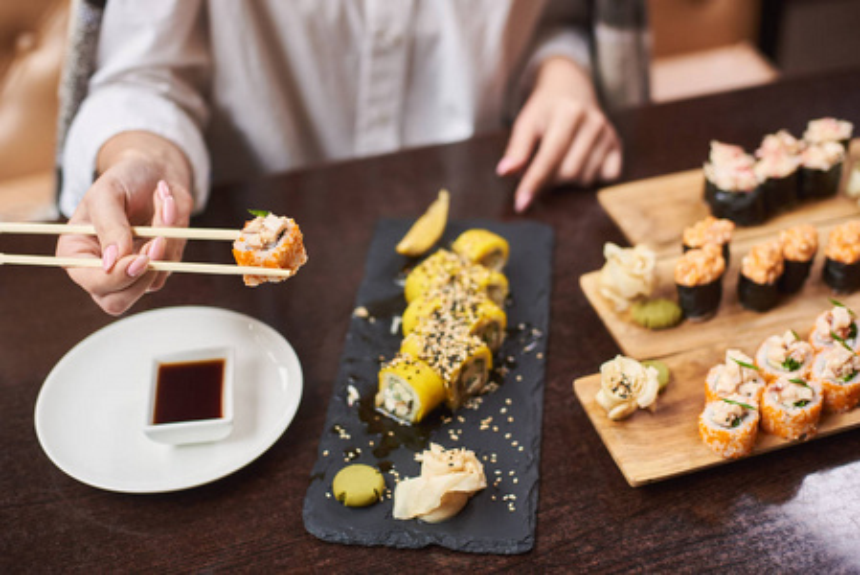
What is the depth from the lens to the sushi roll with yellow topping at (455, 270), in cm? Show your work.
Edges: (403, 284), (508, 284)
Physical span parallel to the image plane ≈ 7.7 cm
Span in pixels = 508 − 403 = 105 px
Focal length ≈ 1060 px
Distance from the camera = focal length × physical span / span in pixels = 1060 × 7.7 / 105 = 77.7 cm
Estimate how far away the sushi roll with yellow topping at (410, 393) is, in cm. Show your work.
Edges: (375, 394), (446, 394)
Physical span parallel to the image plane ≈ 4.7 cm
Span in pixels = 446 − 375 = 71 px
Distance from the camera = focal length × physical span / span in pixels = 1060 × 4.7 / 71 = 70.2 cm
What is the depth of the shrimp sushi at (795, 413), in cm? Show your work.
Edges: (791, 377), (791, 441)
Physical span parallel to the image plane ≈ 3.9 cm
Span in pixels = 441 − 377 = 64 px
Distance from the camera = focal length × physical span / span in pixels = 1060 × 3.9 / 64 = 64.6 cm
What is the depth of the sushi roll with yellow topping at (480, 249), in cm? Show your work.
Edges: (457, 237), (508, 259)
Physical span parallel to the image plane ≈ 4.3 cm
Span in pixels = √((508 − 457)² + (259 − 237)²) = 56 px
Distance from the camera = focal length × physical span / span in pixels = 1060 × 4.3 / 56 = 81.4 cm
